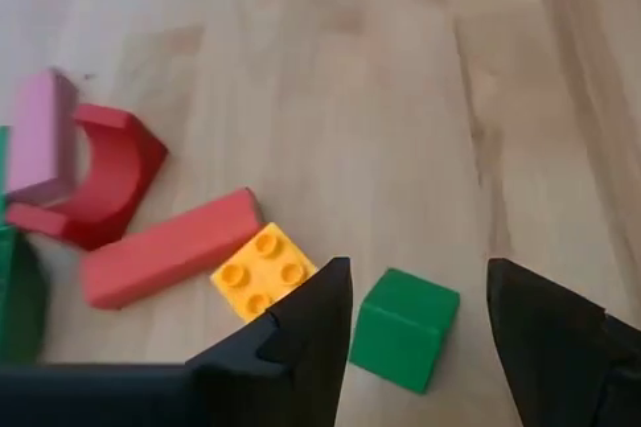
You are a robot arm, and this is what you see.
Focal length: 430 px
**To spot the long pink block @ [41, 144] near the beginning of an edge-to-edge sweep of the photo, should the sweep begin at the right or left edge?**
Left

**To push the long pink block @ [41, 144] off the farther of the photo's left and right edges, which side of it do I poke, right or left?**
Left

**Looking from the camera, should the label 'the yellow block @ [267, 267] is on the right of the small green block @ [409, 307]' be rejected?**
Yes

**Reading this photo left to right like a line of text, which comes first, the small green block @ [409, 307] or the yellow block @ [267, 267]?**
The yellow block

